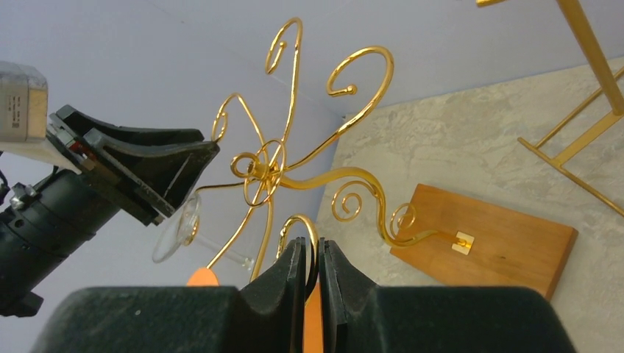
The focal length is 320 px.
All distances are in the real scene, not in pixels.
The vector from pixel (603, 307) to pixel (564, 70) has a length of 28.5 centimeters.
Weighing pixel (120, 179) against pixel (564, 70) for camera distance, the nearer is pixel (120, 179).
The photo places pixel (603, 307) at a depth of 30.7 centimeters.
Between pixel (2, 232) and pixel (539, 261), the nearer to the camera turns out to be pixel (2, 232).
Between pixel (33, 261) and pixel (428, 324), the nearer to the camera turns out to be pixel (428, 324).
